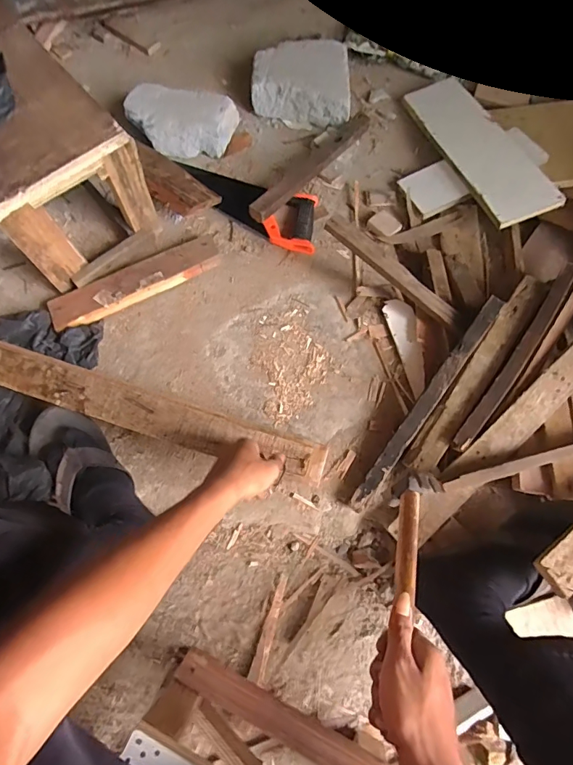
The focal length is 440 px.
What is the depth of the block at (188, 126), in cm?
88.8
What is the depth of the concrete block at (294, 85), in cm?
93.2
